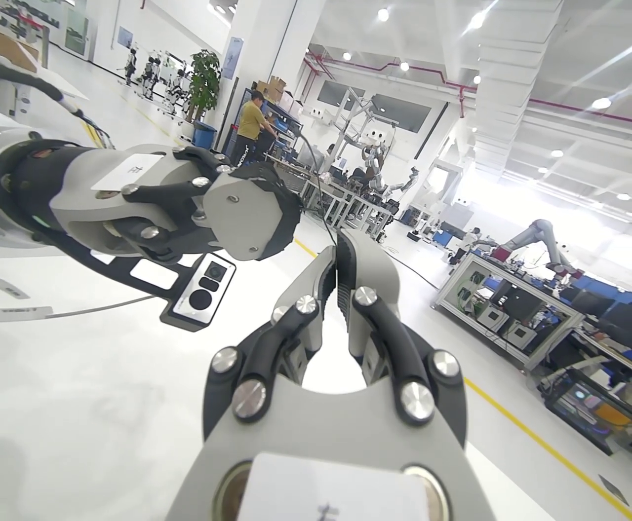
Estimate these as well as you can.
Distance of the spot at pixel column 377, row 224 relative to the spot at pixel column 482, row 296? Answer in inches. about 94.6 inches
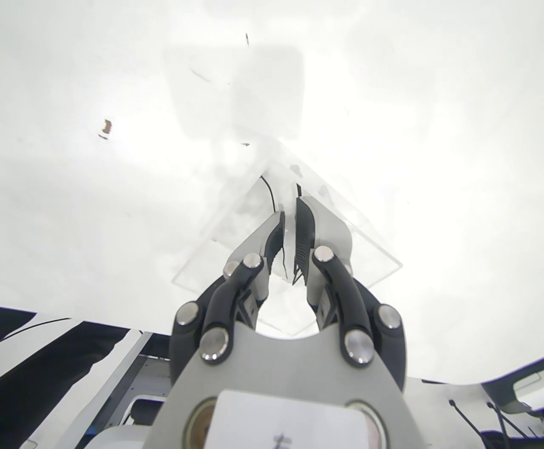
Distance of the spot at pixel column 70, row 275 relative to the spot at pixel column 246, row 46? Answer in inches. about 8.8 inches
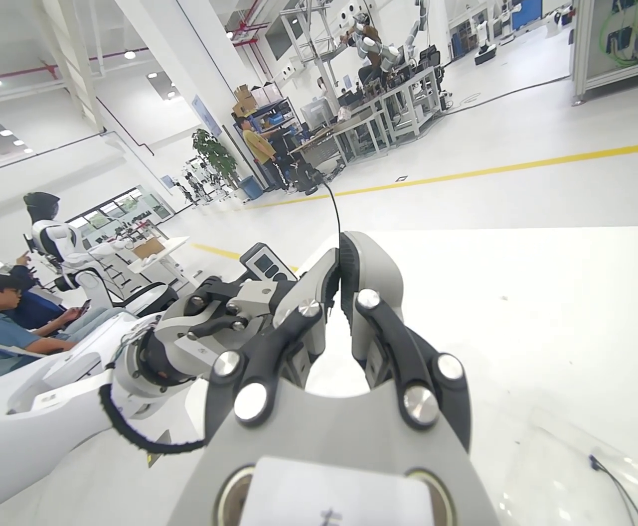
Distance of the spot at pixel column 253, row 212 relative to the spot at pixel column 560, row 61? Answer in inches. about 218.7 inches
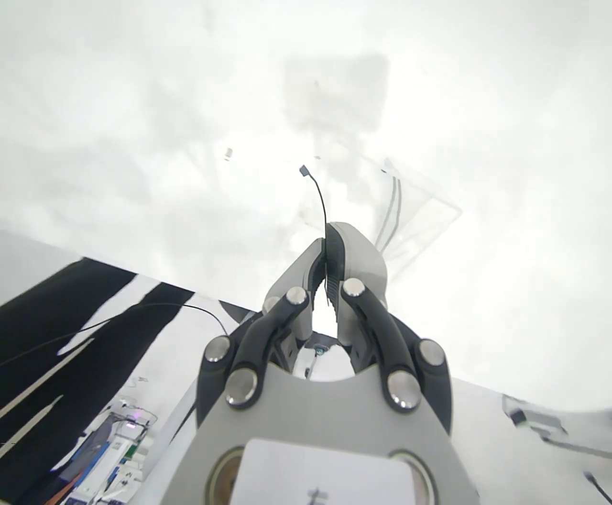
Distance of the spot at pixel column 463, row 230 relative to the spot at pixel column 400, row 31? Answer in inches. about 5.7 inches
